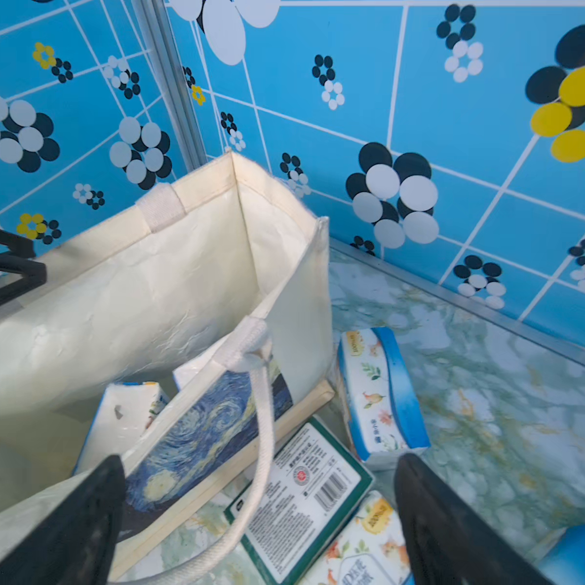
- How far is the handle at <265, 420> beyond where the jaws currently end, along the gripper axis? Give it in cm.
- 10.9 cm
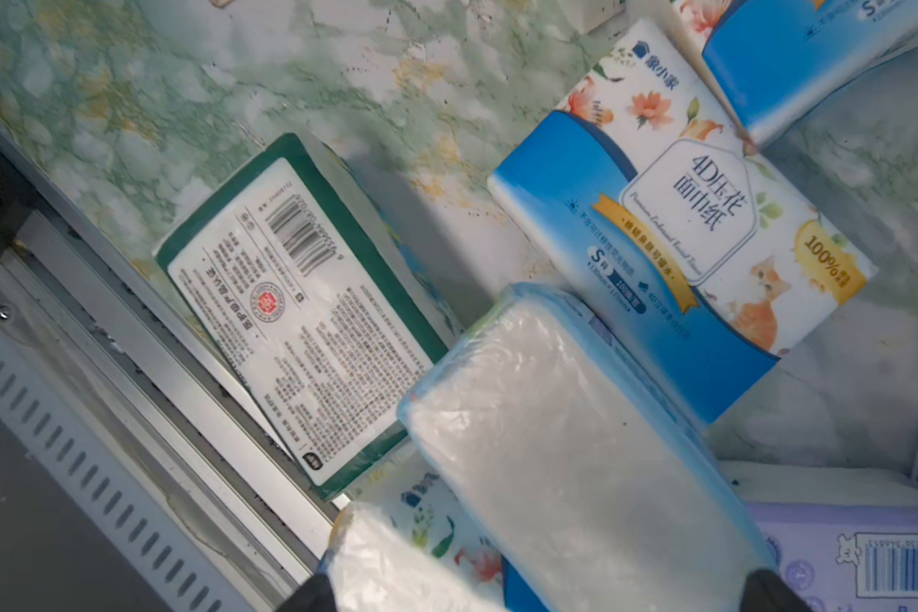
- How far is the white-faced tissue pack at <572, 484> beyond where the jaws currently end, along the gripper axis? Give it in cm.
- 3.9 cm
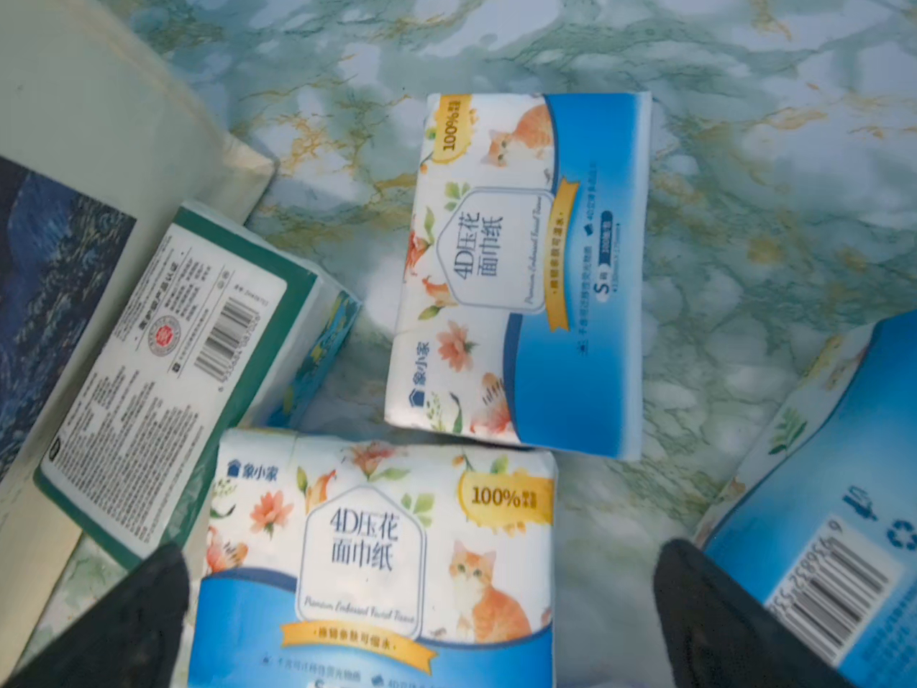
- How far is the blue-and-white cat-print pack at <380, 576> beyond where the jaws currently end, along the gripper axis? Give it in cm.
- 4.6 cm
